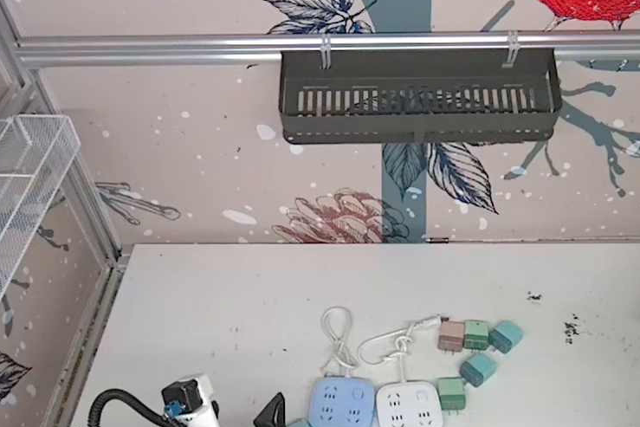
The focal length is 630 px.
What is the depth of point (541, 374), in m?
1.039
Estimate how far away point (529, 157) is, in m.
1.138
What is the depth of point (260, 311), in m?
1.130
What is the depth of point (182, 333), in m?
1.110
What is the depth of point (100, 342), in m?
1.106
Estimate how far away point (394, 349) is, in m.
1.064
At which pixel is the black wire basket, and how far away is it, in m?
(324, 97), 0.954 m
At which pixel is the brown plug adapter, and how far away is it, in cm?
(451, 333), 107.3 cm
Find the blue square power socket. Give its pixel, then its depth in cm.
(342, 408), 97.0 cm
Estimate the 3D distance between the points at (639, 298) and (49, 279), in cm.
104.6
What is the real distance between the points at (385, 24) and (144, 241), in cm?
64.4
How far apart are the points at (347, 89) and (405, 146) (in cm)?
19.7
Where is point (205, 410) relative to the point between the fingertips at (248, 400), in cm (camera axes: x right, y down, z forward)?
-2.3, -0.7, -10.9
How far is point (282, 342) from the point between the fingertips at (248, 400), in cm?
30.1
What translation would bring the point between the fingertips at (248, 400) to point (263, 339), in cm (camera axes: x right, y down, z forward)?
-3.6, -5.8, 30.8
